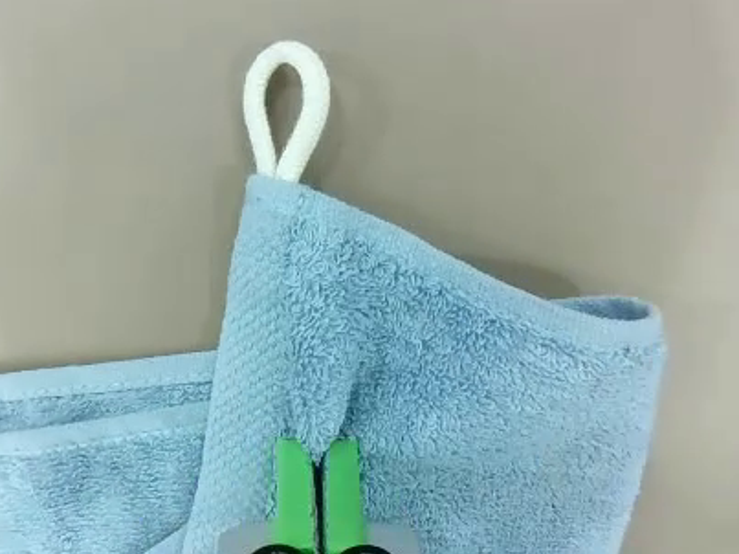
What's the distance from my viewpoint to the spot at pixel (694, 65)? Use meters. About 0.157 meters from the camera.
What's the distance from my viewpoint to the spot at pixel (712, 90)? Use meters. About 0.159 meters from the camera.
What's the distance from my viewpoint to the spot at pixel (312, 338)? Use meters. About 0.143 meters from the camera.
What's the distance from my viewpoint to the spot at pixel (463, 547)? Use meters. About 0.156 meters from the camera.
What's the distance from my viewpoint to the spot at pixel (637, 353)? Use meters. About 0.148 meters from the camera.
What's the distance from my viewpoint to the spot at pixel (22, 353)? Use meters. About 0.157 meters from the camera.
